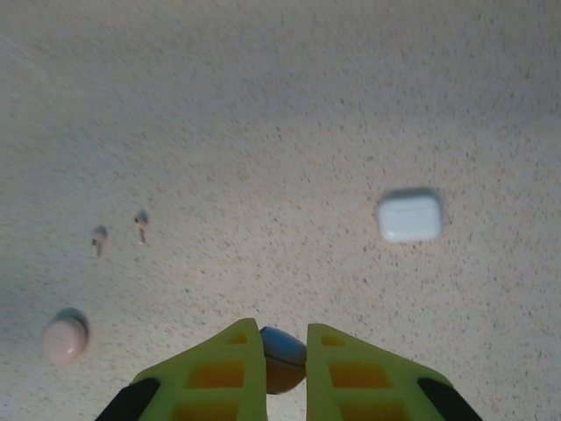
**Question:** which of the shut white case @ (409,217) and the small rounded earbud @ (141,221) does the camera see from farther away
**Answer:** the small rounded earbud

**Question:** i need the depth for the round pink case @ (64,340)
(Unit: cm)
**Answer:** 37.4 cm

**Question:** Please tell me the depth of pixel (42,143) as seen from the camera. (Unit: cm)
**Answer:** 45.2 cm

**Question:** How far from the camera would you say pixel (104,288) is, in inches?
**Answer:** 15.5 in

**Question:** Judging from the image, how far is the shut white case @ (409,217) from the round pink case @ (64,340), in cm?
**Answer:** 38.9 cm

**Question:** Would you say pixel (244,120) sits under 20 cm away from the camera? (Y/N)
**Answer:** N

